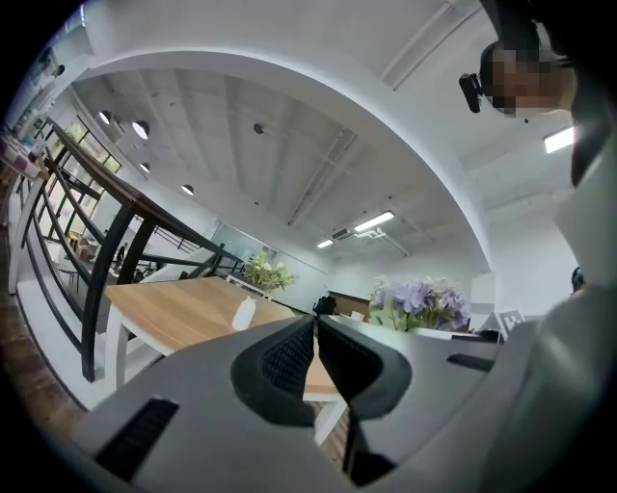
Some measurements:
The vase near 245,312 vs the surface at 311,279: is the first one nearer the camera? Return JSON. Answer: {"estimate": true}
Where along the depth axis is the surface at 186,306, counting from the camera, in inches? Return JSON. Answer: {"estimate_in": 15.4}
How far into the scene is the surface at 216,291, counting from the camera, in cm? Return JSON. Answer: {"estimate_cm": 76.7}
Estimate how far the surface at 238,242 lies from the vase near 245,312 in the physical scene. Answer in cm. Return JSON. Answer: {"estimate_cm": 570.3}
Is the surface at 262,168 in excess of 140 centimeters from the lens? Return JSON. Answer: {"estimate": true}
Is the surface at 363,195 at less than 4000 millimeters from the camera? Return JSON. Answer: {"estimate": true}
